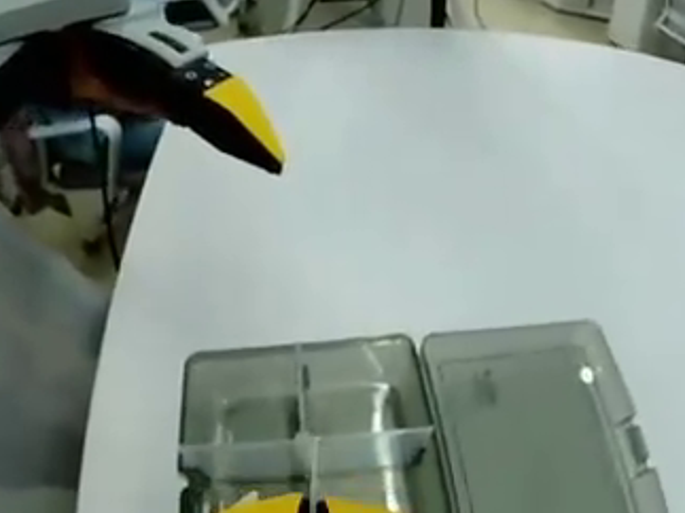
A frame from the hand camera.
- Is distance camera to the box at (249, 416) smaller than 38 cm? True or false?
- true
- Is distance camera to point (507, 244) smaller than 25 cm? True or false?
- false
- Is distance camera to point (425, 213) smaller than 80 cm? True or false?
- true
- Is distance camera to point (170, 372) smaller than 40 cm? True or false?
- true
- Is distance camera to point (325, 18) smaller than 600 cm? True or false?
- true
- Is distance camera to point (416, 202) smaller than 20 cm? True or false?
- false
